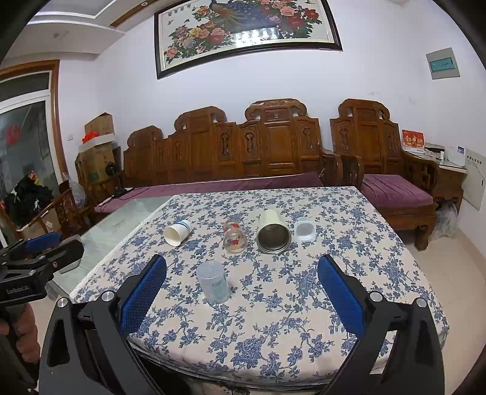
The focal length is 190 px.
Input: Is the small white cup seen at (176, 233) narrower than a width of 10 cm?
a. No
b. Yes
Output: b
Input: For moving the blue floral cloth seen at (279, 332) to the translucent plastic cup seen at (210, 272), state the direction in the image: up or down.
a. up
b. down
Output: a
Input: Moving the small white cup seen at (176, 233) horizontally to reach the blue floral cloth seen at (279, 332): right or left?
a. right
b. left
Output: a
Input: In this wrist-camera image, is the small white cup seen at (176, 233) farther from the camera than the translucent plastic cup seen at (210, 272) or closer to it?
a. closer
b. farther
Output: b
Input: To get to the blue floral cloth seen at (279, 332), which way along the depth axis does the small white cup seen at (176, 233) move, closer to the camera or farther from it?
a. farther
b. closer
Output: b
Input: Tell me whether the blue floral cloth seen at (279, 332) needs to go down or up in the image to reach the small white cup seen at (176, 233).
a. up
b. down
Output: a
